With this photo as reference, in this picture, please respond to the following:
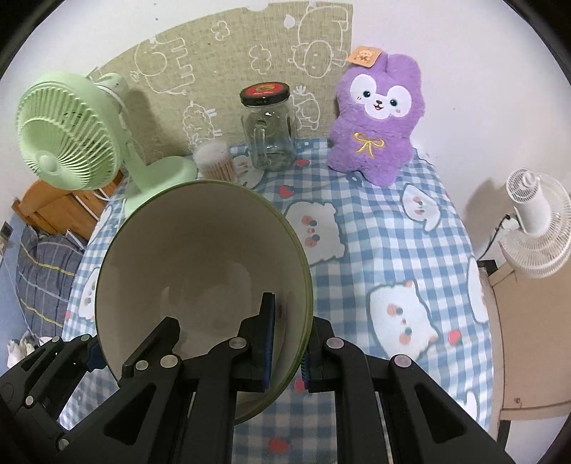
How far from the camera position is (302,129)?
0.377 meters

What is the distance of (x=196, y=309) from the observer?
0.471ft

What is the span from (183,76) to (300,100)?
21.4 centimetres

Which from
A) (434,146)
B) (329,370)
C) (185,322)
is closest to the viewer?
(329,370)

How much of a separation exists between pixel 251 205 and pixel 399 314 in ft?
0.691

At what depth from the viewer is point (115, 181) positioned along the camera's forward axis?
0.423 metres

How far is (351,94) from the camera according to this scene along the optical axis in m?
0.250

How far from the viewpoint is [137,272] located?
12.2cm

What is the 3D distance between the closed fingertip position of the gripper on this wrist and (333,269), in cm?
14.2

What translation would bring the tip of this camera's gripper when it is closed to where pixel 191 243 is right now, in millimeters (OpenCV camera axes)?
(-64, -38, 11)

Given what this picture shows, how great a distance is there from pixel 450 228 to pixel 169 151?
55.7 cm

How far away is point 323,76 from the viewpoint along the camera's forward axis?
0.279 m

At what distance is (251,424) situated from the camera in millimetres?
174

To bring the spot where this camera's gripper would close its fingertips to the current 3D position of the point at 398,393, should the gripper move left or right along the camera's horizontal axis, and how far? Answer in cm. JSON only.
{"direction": "right", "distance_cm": 3.5}

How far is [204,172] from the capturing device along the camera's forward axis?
308 millimetres

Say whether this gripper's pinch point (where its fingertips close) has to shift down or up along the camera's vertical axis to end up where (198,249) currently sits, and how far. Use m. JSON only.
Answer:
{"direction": "up", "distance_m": 0.034}

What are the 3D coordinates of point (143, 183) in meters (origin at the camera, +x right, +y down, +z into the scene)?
(-0.260, -0.115, 0.336)

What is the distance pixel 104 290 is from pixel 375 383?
0.491 feet

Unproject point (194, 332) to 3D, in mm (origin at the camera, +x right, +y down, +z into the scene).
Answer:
(-63, 61, 138)

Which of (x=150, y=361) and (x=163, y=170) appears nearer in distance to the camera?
(x=150, y=361)

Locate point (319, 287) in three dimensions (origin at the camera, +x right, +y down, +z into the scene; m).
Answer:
(0.041, 0.049, 0.249)

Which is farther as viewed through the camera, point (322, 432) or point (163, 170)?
point (163, 170)

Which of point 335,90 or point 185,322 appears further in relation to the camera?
point 335,90

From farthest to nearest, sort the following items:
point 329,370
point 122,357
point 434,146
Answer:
point 434,146 → point 122,357 → point 329,370

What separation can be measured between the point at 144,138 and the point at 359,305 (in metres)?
0.513

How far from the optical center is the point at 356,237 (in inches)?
10.84

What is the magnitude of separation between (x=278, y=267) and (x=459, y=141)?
0.516 metres
